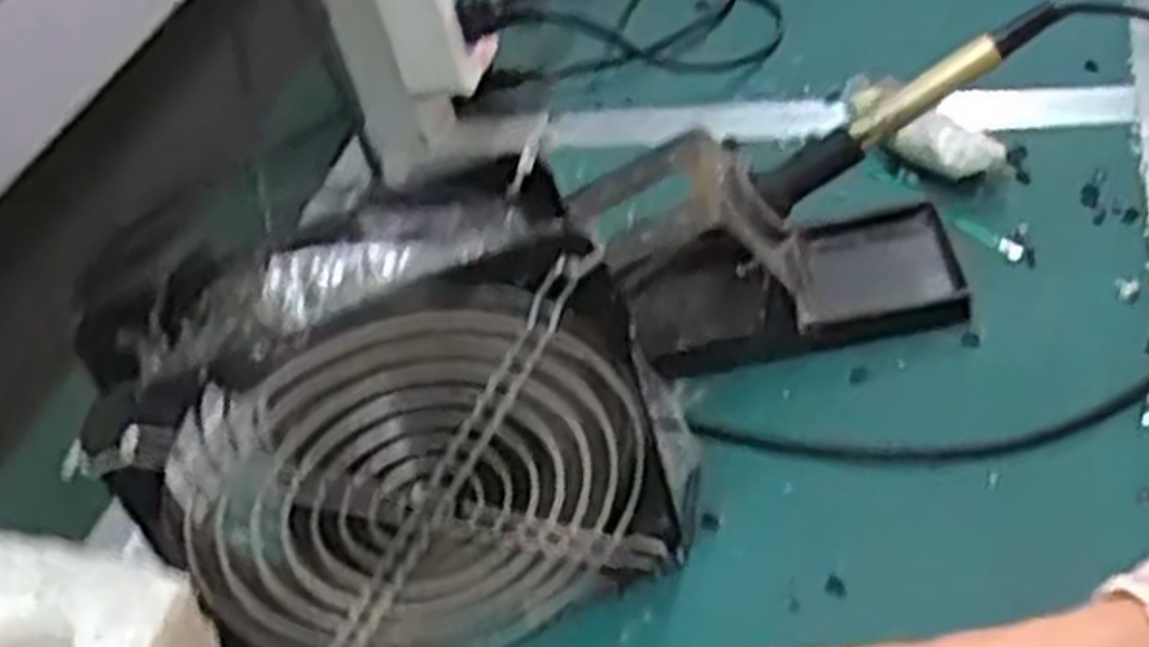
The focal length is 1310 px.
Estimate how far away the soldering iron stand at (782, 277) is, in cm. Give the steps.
Opposite edges: (613, 275), (935, 209)
Physical size ≈ 13.1 cm
Apparent size = sqrt((935 - 613)^2 + (275 - 209)^2) = 329 px
Depth = focal length * physical size / apparent size = 1310 * 13.1 / 329 = 52.2 cm
